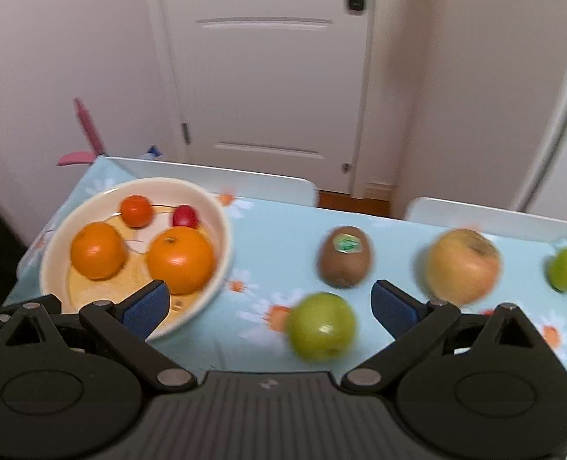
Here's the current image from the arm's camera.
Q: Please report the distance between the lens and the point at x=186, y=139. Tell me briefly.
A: Approximately 143.0 cm.
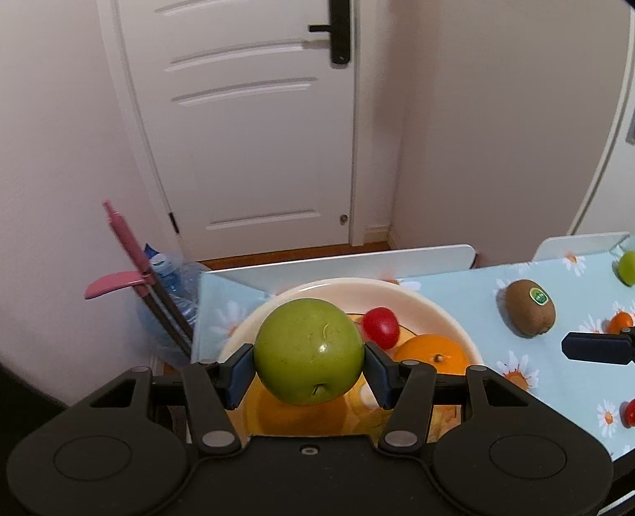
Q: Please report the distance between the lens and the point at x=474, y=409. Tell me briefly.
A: Approximately 6.6 cm.
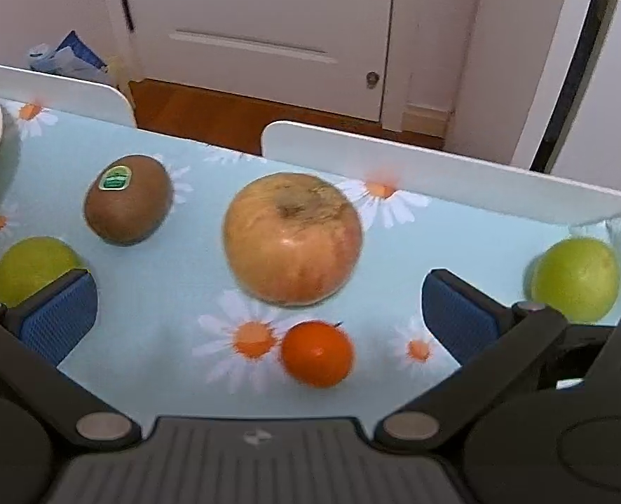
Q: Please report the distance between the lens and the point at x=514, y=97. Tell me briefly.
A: Approximately 43.0 cm.
